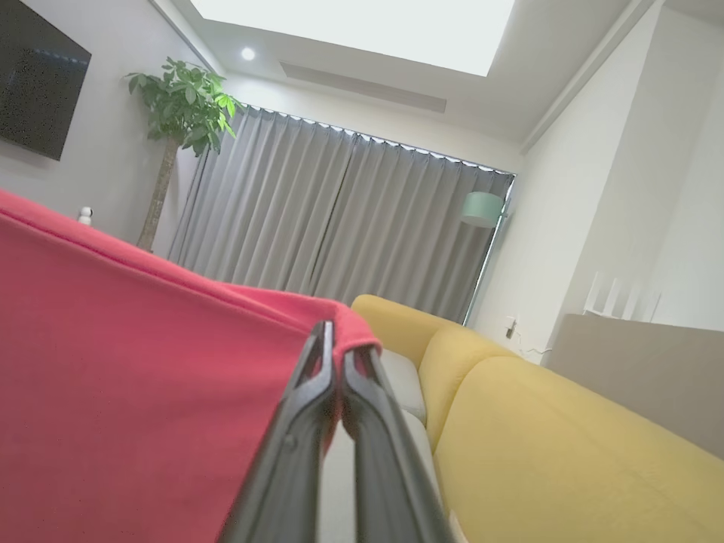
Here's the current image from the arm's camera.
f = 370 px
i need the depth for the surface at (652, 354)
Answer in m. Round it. 0.9 m
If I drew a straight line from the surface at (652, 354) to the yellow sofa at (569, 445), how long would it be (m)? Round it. 0.5 m
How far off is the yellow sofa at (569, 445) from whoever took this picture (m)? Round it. 0.6 m
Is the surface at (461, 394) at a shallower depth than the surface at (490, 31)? Yes
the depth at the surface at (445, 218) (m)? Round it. 3.5 m
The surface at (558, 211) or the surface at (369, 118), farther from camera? The surface at (369, 118)
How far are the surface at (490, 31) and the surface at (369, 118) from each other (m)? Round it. 1.5 m
